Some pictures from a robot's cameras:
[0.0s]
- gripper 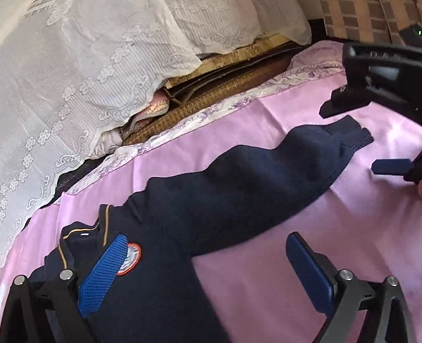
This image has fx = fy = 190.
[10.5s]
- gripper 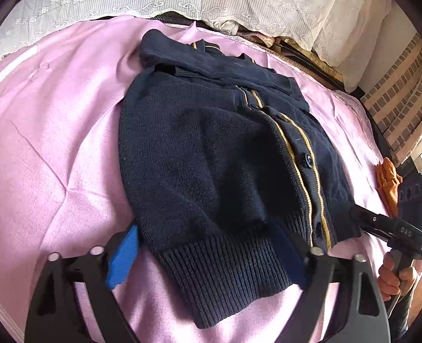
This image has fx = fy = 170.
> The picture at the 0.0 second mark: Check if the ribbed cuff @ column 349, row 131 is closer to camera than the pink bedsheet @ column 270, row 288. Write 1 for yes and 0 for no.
0
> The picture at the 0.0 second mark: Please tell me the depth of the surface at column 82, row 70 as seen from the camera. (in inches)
Close to 14.5 inches.
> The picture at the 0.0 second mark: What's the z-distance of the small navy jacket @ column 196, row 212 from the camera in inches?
That's 9.1 inches.
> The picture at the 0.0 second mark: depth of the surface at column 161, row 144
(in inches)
Maybe 14.2 inches.
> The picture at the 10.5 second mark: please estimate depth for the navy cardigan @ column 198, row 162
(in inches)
I'd estimate 5.4 inches.
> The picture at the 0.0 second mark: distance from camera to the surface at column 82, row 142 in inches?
Around 18.4 inches.
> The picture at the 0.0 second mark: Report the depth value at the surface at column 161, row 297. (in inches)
Depth: 6.0 inches.
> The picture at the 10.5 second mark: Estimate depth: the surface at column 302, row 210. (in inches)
Looks like 4.5 inches.
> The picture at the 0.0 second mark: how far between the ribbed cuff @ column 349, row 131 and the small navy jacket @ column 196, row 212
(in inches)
Just about 9.3 inches.
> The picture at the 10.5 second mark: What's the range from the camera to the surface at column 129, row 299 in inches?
Its depth is about 2.8 inches.
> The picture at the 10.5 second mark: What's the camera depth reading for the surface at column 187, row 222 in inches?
The depth is 4.1 inches.
